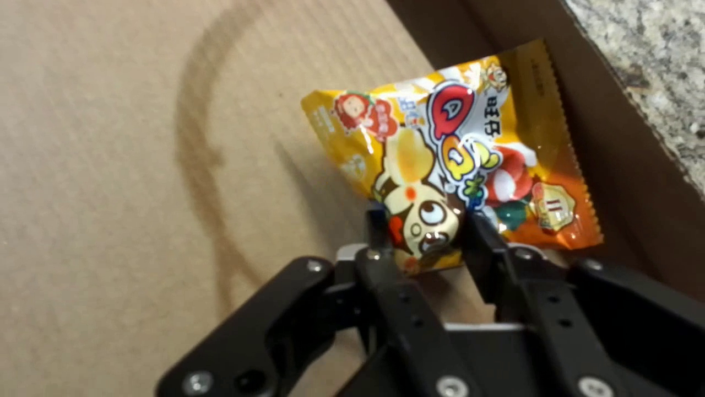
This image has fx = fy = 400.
Q: Estimate how far from the lens the surface at (11, 168) is. I need it in cm. Just the number.
A: 17
Q: Estimate how far from the lens the surface at (572, 74) is. I need it in cm. Just the number.
A: 17
Q: Estimate how far from the lens the surface at (125, 282) is. I need it in cm. Just the number.
A: 16
Q: Estimate how far from the lens the surface at (533, 40) is. I need it in cm. Just the number.
A: 17
Q: Estimate how far from the lens the surface at (324, 144) is. I need it in cm. Just the number.
A: 16
Q: Estimate how far from the lens the surface at (341, 100) is. I need it in cm. Just the number.
A: 14
Q: If I drew a straight line from the surface at (11, 168) to the surface at (125, 282), how long would it be (cm)? Just the number.
A: 7
